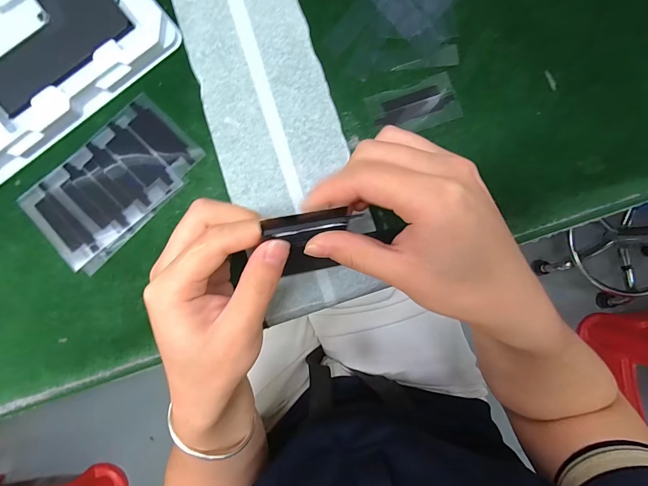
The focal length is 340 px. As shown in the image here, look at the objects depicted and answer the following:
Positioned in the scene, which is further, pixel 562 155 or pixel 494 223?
pixel 562 155

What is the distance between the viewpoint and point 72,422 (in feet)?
3.468

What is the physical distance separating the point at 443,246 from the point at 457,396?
33.2 cm

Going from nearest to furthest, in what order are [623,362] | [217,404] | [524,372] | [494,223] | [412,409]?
[494,223] < [217,404] < [524,372] < [412,409] < [623,362]

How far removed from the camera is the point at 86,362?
0.226 meters

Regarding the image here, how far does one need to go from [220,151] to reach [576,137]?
26.2 cm

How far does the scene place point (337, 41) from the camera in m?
0.249

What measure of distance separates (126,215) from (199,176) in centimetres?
5.7

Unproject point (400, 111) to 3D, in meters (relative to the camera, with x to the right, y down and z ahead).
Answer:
(0.056, -0.097, 0.246)

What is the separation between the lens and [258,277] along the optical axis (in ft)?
0.541

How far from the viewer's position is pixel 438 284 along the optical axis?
0.153 metres

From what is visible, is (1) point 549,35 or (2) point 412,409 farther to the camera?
(2) point 412,409

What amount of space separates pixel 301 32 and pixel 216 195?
137 mm

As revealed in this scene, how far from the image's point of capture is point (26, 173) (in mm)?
236

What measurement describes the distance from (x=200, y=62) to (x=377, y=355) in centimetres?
34.8

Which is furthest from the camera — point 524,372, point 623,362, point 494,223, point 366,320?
point 623,362

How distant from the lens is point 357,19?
0.821 feet

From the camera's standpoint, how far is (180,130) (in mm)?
241

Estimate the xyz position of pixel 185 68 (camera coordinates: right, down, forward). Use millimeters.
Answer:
(-101, -127, 244)

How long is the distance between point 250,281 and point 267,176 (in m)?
0.102

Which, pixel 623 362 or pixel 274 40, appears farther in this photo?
pixel 623 362

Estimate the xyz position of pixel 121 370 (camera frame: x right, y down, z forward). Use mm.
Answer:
(-140, 88, 233)

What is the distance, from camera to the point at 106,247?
0.232 metres
